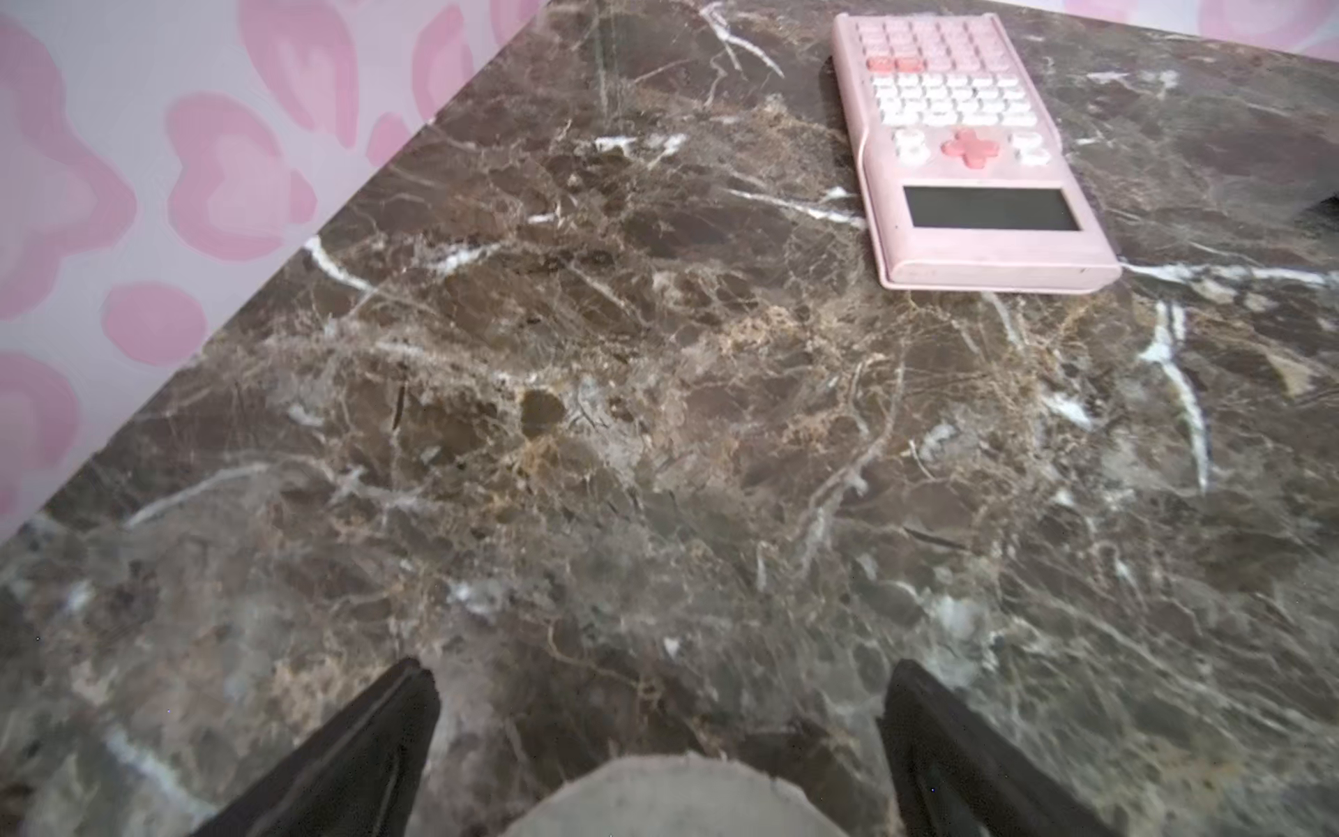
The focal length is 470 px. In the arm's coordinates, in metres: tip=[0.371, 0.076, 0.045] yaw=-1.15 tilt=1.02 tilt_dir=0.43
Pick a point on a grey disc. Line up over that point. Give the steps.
Grey disc: at (674, 797)
Where the gripper would land: (660, 690)
Offset right in the picture ≈ 0.003 m
Offset up in the picture ≈ -0.021 m
Picture right, in the arm's axes = (cos(yaw), sin(yaw)) = (cos(-1.15), sin(-1.15)) = (0.408, -0.913)
Picture up, in the arm's axes = (-sin(yaw), cos(yaw)) = (0.913, 0.408)
Move = offset right · picture right + offset up · picture up = 0.003 · (0.408, -0.913) + (-0.021) · (0.913, 0.408) = (-0.018, -0.011) m
Goal = tip + move = (0.371, 0.076) + (-0.018, -0.011) = (0.353, 0.065) m
Distance to move = √((-0.018)² + (-0.011)²) = 0.021 m
Lined up before the move (within 0.02 m)? 0.021 ≥ 0.02, so no
